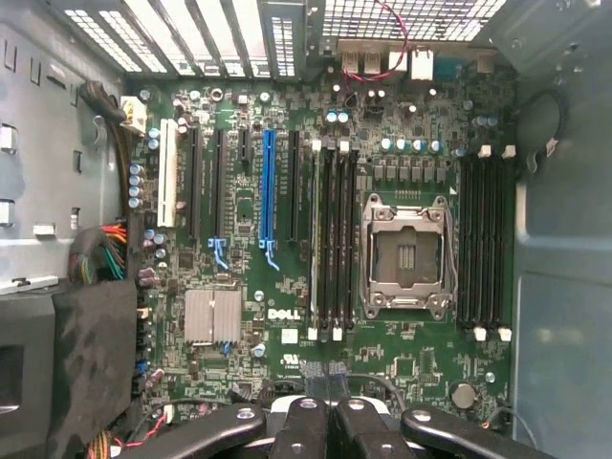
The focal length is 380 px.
pixel column 218, row 108 distance from lens: 31.3 centimetres
the socket at column 407, row 254 distance from viewpoint: 31.0 centimetres
pixel column 82, row 108 depth value: 25.7 centimetres
dist the socket at column 407, row 254 to pixel column 368, row 67: 15.4 centimetres
pixel column 371, row 147 camera distance: 31.3 centimetres
pixel column 162, row 284 distance to camera: 31.1 centimetres
